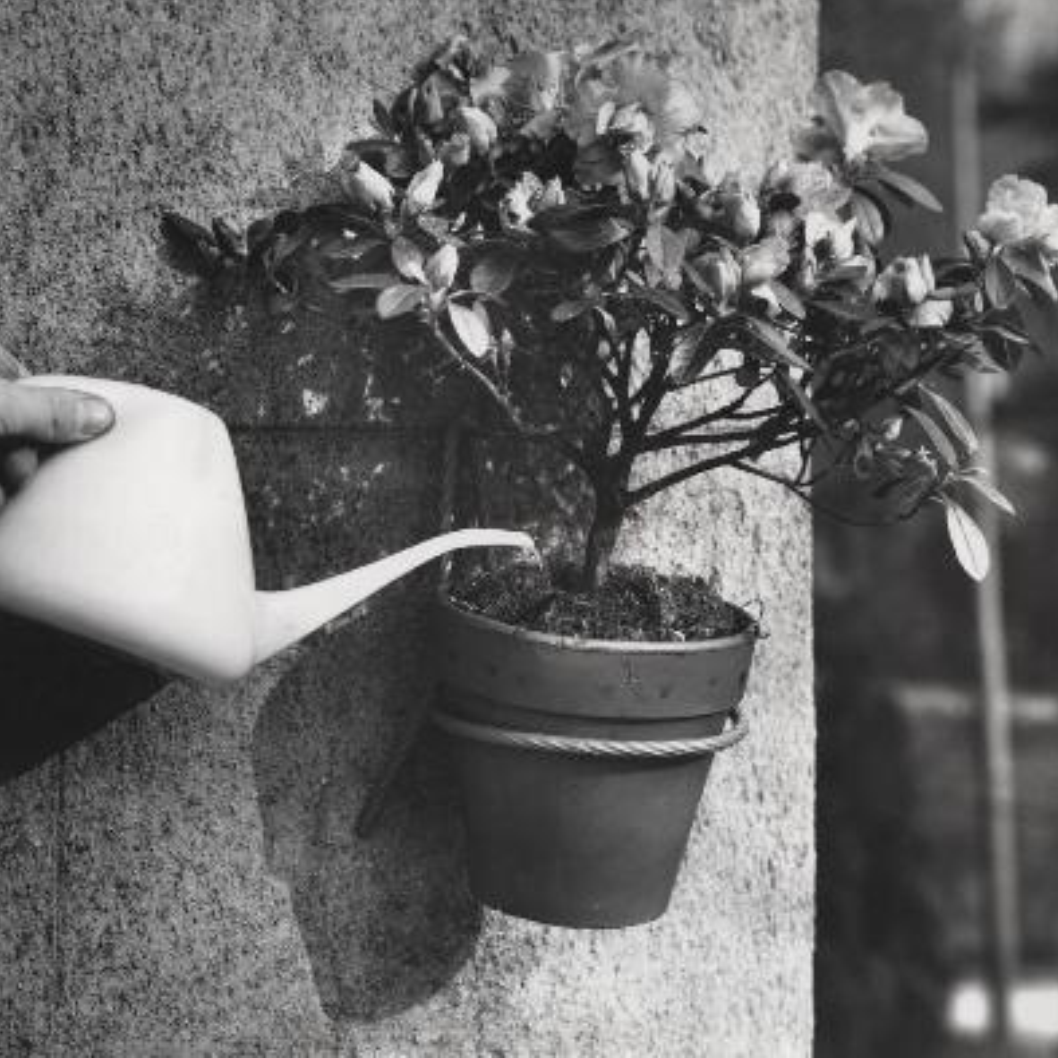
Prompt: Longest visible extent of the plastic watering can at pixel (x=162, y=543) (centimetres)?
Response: My estimate is 20.6 cm.

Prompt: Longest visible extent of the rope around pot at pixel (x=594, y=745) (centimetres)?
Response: My estimate is 13.2 cm.

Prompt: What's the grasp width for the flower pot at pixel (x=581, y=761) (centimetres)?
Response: Best guess: 11.8 cm.

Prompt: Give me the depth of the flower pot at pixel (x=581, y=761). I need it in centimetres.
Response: Close to 87.5 cm.

